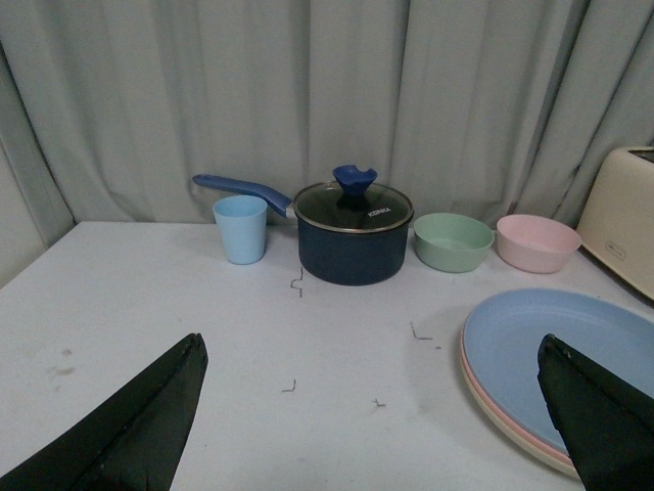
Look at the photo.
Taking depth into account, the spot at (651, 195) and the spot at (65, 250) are 84 centimetres apart.
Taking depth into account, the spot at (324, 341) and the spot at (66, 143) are 48 centimetres apart.
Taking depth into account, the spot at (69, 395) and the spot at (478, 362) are 41 centimetres apart.
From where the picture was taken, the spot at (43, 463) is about 6 centimetres away.
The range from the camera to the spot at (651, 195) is 53 centimetres.
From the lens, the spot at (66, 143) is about 60 centimetres away.
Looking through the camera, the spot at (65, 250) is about 63 centimetres away.
